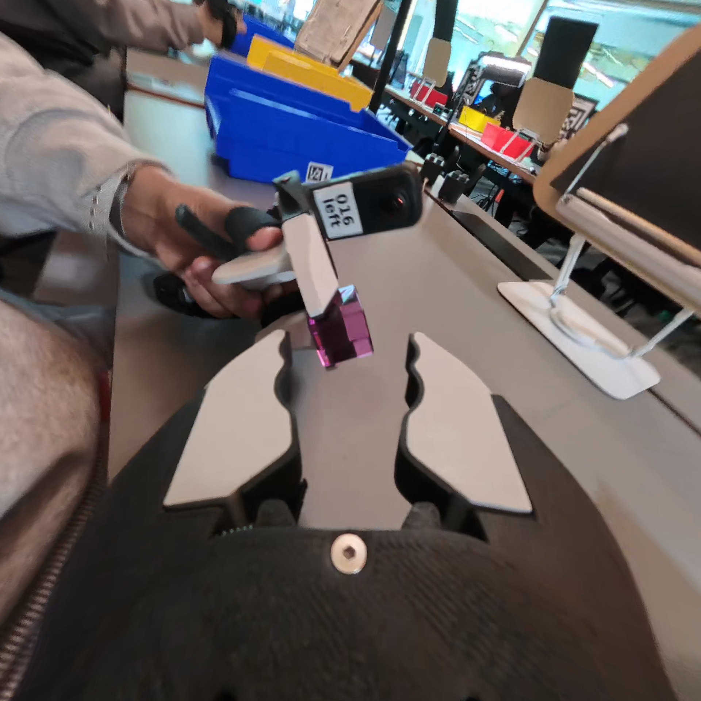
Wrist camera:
straight-line distance the point at (430, 348) to the purple cube at (345, 337): 3.5cm.
distance camera to the point at (471, 316): 38.7cm.
estimated depth of the point at (430, 348): 11.5cm.
closer: the purple cube at (345, 337) or the point at (397, 259): The purple cube at (345, 337).
